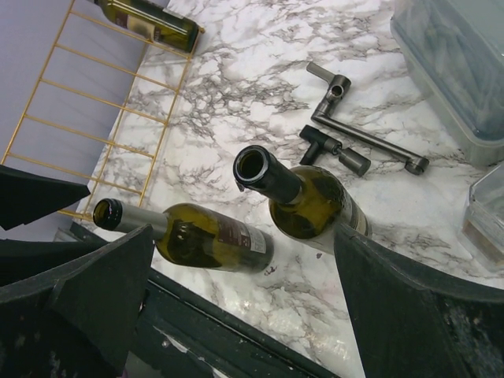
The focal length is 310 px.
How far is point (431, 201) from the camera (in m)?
0.411
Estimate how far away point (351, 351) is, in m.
0.406
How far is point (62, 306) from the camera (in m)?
0.079
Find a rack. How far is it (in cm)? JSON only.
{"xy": [95, 179], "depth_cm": 77.3}
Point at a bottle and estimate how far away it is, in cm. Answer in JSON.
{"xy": [309, 200], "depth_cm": 26.5}
